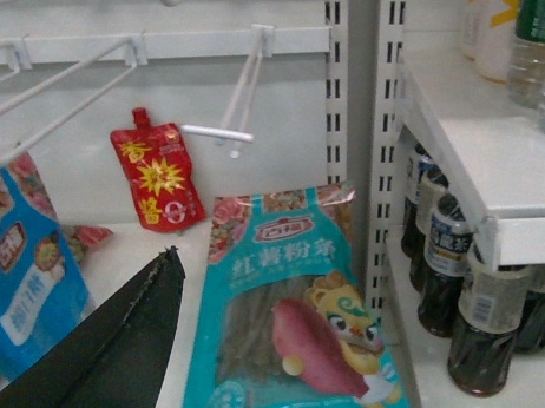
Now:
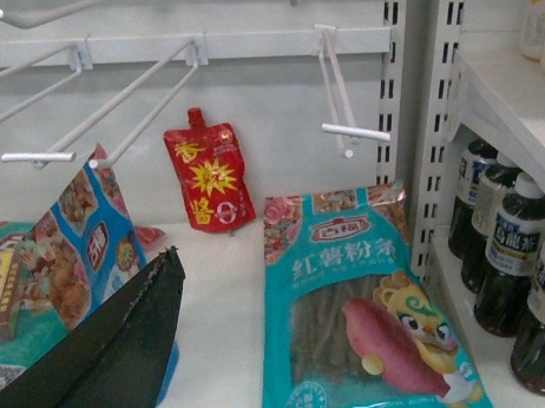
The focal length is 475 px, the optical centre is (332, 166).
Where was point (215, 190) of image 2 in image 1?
[163, 190]
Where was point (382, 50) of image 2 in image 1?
[323, 49]
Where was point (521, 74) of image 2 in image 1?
[457, 74]
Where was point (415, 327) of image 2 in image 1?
[343, 327]
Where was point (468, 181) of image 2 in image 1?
[415, 181]
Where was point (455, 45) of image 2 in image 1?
[399, 44]
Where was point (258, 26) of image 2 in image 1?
[198, 26]
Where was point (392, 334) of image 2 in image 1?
[317, 334]
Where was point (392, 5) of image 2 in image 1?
[333, 4]
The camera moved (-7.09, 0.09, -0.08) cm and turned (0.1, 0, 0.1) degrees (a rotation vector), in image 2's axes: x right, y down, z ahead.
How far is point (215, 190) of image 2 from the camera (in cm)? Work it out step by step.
In image 1: (163, 190)
Lens distortion: small
Corrected for the turn = (163, 190) rotated by (-0.1, 0, -0.1) degrees = (163, 191)
Disparity in x = 163 - 215 = -52 px
Pixels from centre = 163 - 332 = -169 px
Depth = (focal length × move right - pixels from centre × move ahead) / disparity = (475 × (-7.09) - (-169) × (-0.08)) / (-52) = (-3367.75 - 13.52) / (-52) = -3381.27 / (-52) = 65.0 cm
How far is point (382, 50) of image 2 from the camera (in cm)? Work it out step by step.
In image 1: (323, 49)
Lens distortion: small
Corrected for the turn = (323, 49) rotated by (-0.1, 0, -0.1) degrees = (323, 50)
Disparity in x = 323 - 382 = -59 px
Pixels from centre = 323 - 332 = -9 px
Depth = (focal length × move right - pixels from centre × move ahead) / disparity = (475 × (-7.09) - (-9) × (-0.08)) / (-59) = (-3367.75 - 0.72) / (-59) = -3368.47 / (-59) = 57.1 cm
